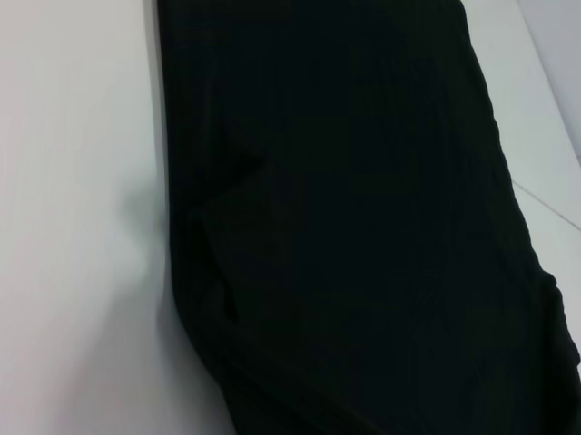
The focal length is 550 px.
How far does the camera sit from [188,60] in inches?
12.04

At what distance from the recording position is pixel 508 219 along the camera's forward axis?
1.938 ft

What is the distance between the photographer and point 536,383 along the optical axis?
480 mm

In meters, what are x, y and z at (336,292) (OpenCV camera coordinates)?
(0.030, 0.042, 0.322)

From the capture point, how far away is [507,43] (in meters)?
0.937

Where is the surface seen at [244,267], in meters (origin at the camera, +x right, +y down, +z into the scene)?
(-0.020, 0.023, 0.273)

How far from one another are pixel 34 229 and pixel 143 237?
0.047 meters

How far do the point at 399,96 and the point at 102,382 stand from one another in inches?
15.17

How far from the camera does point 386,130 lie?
457 mm

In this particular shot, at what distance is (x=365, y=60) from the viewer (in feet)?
1.572

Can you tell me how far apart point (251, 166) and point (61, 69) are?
10.8 cm

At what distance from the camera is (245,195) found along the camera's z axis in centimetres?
29.4

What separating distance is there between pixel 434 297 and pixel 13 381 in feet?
0.976

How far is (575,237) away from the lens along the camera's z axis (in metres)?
0.779

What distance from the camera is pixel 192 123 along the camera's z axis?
28.9cm

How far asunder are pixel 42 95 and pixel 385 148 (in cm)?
27.8

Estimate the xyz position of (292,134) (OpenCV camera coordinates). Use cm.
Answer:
(0.5, -5.5, 35.3)

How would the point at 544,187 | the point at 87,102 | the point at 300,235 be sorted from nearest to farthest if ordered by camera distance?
the point at 87,102
the point at 300,235
the point at 544,187

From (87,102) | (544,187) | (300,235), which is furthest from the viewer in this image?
(544,187)

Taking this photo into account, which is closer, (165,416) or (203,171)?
(165,416)

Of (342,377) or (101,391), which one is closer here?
(101,391)

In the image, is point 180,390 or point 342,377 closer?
point 180,390

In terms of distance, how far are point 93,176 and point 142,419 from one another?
10.2 cm
